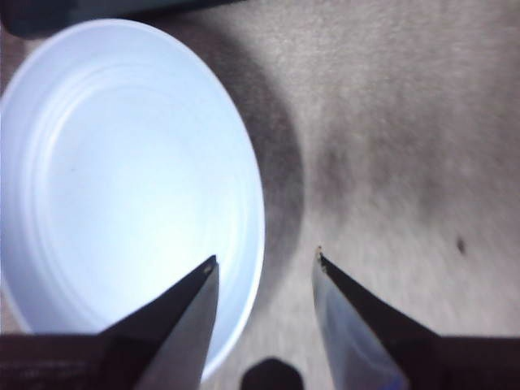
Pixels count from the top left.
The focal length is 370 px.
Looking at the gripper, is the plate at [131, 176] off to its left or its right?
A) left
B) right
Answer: A) left
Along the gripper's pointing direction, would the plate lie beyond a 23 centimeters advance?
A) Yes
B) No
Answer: B) No
